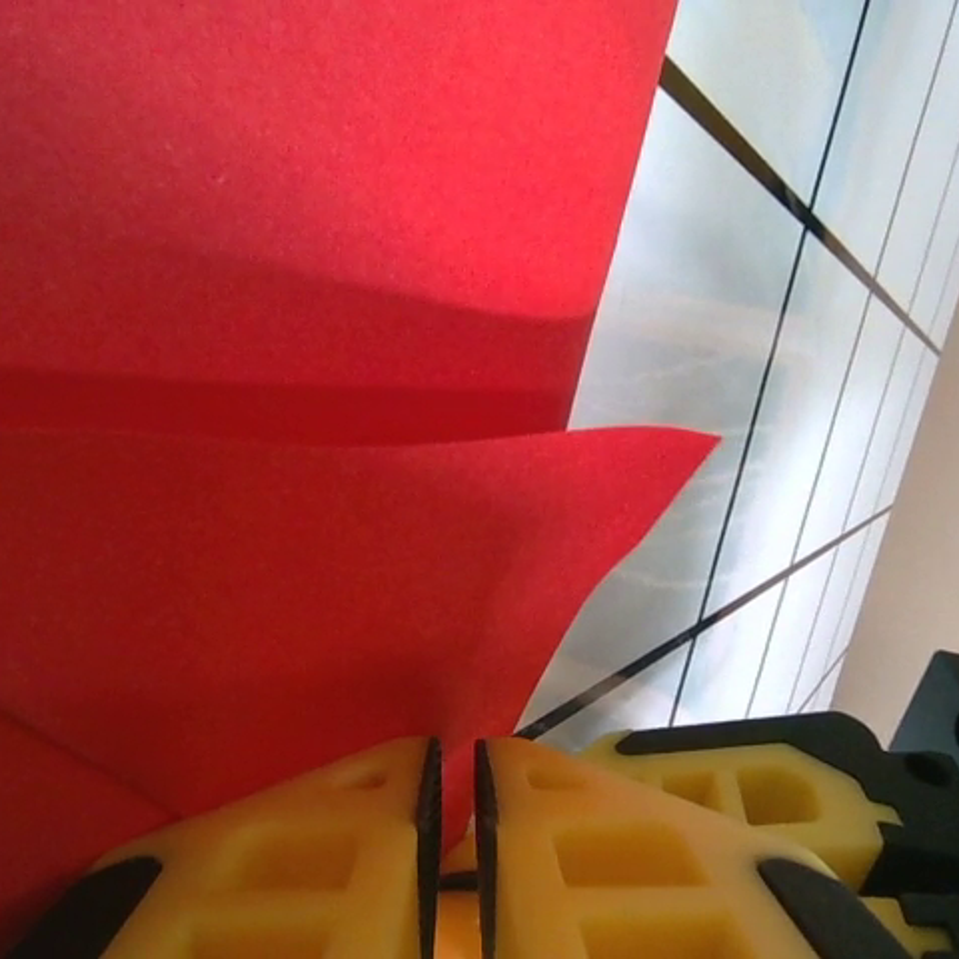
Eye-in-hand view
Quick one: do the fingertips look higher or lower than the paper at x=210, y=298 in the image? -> Lower
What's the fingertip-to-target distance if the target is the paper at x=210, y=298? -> Approx. 62 millimeters
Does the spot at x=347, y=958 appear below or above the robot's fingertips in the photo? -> Below
